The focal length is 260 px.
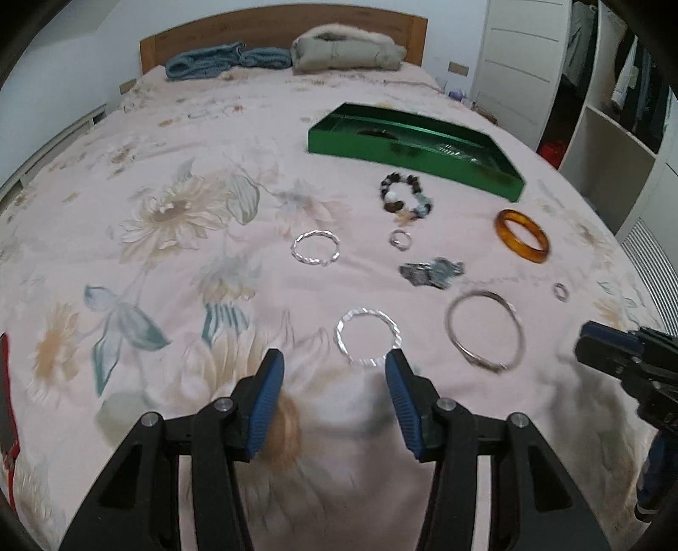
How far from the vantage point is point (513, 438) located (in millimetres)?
55

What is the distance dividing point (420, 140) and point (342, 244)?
31.5 centimetres

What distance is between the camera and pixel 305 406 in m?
0.126

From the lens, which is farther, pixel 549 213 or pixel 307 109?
pixel 307 109

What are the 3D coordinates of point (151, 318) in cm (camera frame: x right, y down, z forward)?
(-12.8, 2.3, 14.7)

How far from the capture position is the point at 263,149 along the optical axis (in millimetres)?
312

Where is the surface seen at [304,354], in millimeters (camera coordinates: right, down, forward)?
(-18, 39, 145)

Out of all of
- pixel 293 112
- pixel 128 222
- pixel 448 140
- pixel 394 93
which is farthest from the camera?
pixel 394 93

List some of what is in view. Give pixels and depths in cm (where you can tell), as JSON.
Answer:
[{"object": "twisted silver bangle", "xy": [368, 336]}, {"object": "pillow", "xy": [348, 53]}, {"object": "green tray", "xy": [407, 146], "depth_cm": 27.8}, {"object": "red phone", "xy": [5, 407]}, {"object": "wardrobe", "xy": [615, 106]}, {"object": "large thin silver bangle", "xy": [485, 329]}]

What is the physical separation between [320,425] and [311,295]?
0.276 ft

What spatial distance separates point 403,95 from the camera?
0.697m

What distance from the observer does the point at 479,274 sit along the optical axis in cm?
19.5

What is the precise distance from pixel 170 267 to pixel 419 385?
0.624 ft

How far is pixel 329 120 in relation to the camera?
14.20 inches

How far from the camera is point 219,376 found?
130 millimetres

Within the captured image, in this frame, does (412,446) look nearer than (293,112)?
Yes

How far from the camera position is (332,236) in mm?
208

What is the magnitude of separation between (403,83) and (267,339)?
4.172 ft
